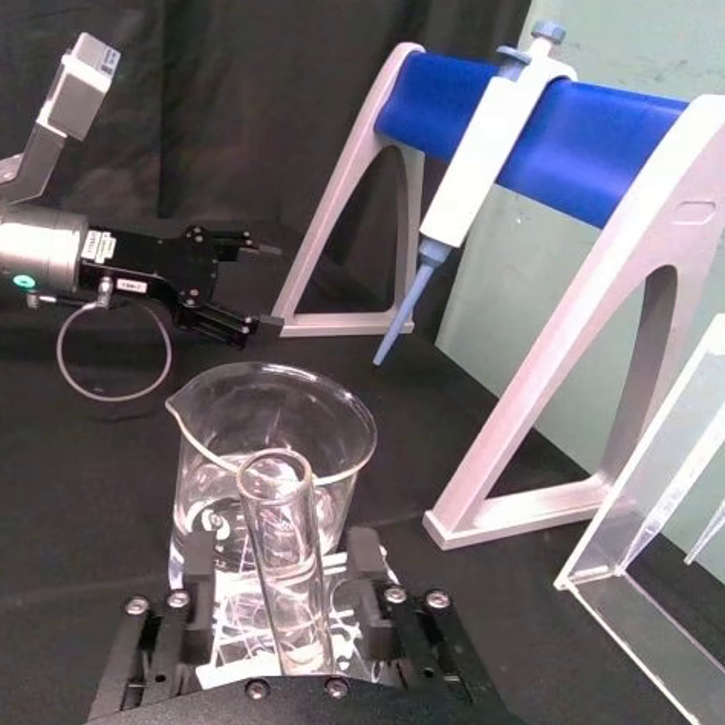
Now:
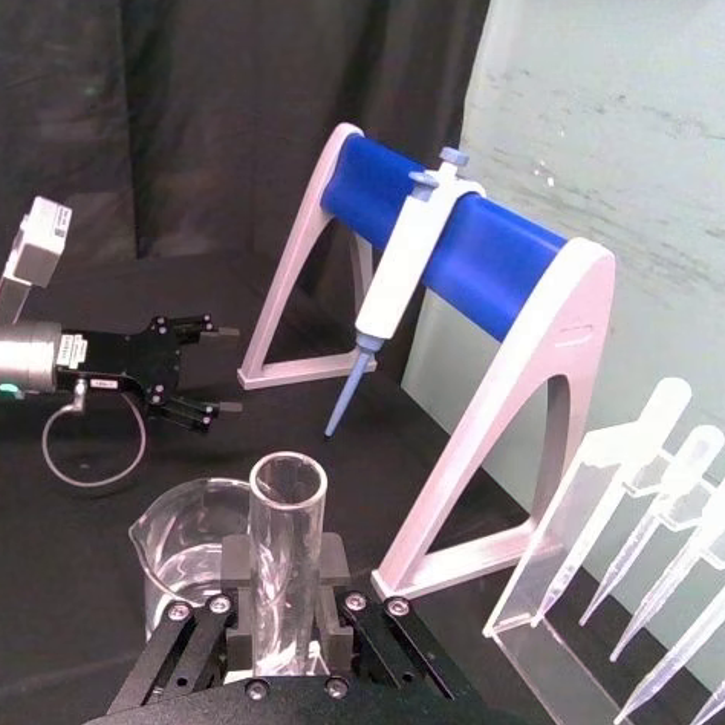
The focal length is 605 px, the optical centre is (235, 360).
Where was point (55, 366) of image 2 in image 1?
[79, 259]
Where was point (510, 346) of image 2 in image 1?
[619, 220]
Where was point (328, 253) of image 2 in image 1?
[355, 231]
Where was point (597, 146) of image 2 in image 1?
hidden
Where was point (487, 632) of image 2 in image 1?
[560, 584]
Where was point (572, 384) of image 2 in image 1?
[681, 282]
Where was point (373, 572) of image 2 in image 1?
[427, 513]
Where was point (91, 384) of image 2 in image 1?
[117, 285]
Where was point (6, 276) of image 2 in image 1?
[39, 123]
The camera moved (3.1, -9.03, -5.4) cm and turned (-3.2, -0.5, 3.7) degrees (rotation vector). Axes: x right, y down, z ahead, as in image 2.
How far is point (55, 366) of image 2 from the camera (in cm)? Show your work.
In image 1: (79, 259)
Lens distortion: small
Without the rotation = (79, 259) rotated by (3.2, 0.5, -3.7) degrees = (76, 234)
Parallax in y = 234 − 366 = -132 px
Pixels from centre = 234 − 360 = -126 px
Depth = (focal length × move down − pixels from centre × move ahead) / parallax = (605 × (-9.03) − (-126) × (-5.4)) / (-132) = (-5463.15 − 680.4) / (-132) = -6143.55 / (-132) = 46.5 cm
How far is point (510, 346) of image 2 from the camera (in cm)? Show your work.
In image 1: (619, 220)
Lens distortion: small
Without the rotation = (619, 220) rotated by (3.2, 0.5, -3.7) degrees = (621, 158)
Parallax in y = 158 − 346 = -188 px
Pixels from centre = 158 − 360 = -202 px
Depth = (focal length × move down − pixels from centre × move ahead) / parallax = (605 × (-9.03) − (-202) × (-5.4)) / (-188) = (-5463.15 − 1090.8) / (-188) = -6553.95 / (-188) = 34.9 cm
